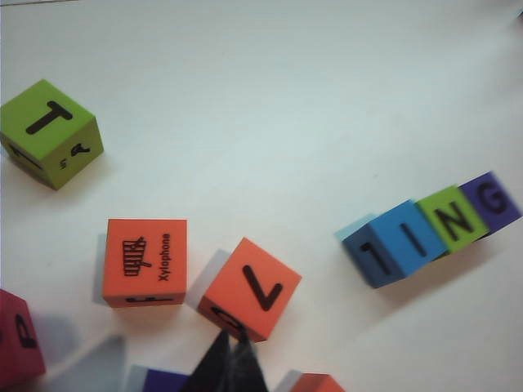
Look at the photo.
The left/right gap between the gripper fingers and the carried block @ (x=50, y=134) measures 5.7 inches left.
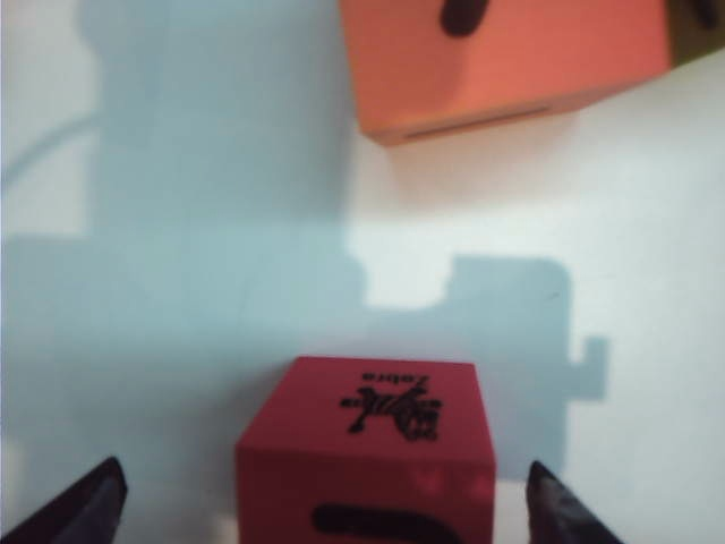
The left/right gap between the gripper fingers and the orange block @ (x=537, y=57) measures 1.4 inches right.
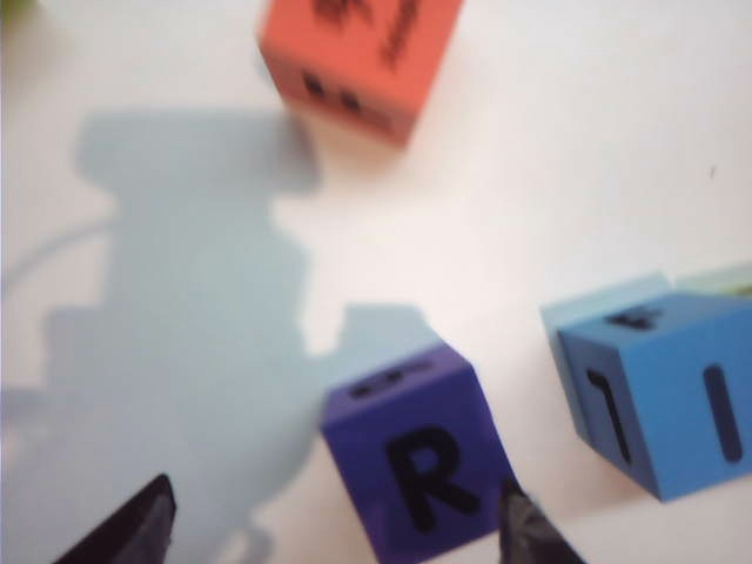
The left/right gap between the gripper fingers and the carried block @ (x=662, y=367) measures 3.7 inches right.
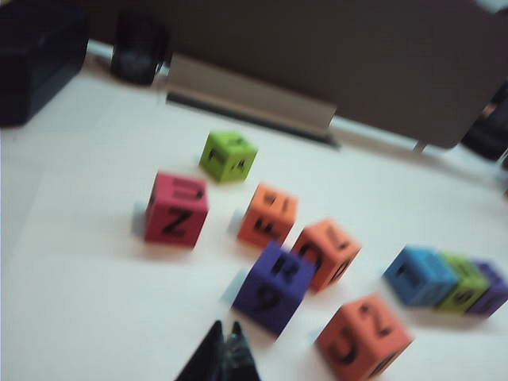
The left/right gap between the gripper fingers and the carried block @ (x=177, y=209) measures 2.8 inches left.
